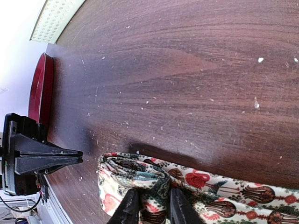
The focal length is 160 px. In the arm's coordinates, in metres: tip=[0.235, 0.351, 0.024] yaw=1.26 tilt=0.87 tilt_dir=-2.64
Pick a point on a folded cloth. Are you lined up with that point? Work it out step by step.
Folded cloth: at (135, 175)
Going straight down, the gripper lands at: (154, 196)
Gap right in the image: about -0.005 m
Gap up in the image: about 0.016 m
Image right, in the arm's axes = (cos(yaw), sin(yaw)) = (cos(1.26), sin(1.26)) = (0.306, 0.952)
Image up, in the arm's axes = (-sin(yaw), cos(yaw)) = (-0.952, 0.306)
Move = gap right * image right + gap up * image up = -0.005 * (0.306, 0.952) + 0.016 * (-0.952, 0.306) = (-0.017, 0.000) m
Target = tip + move = (0.235, 0.351) + (-0.017, 0.000) = (0.218, 0.351) m
Length of the move = sqrt((-0.017)^2 + 0.000^2) = 0.017 m
Lined up (within 0.02 m)? 0.017 < 0.02, so yes
